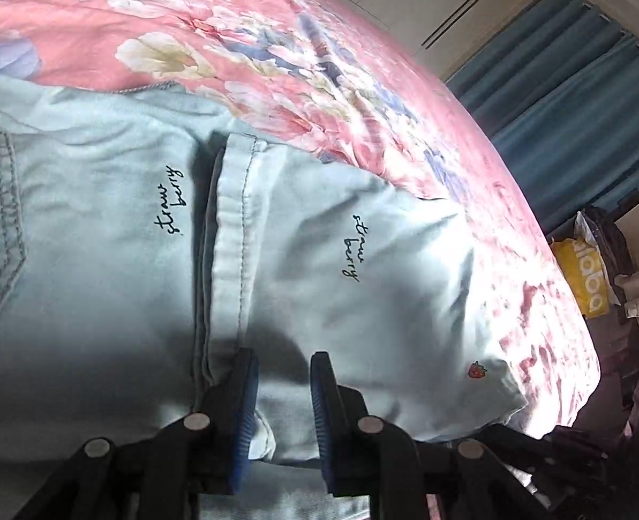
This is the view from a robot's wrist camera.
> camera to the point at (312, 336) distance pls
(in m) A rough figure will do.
0.13 m.
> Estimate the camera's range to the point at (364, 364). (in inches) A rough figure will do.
6 in.
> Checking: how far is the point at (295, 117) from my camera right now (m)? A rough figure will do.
0.24 m.
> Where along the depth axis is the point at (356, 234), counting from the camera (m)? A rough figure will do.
0.17 m.
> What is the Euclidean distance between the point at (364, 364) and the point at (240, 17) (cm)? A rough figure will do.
40 cm.
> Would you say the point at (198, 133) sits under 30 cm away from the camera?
Yes.
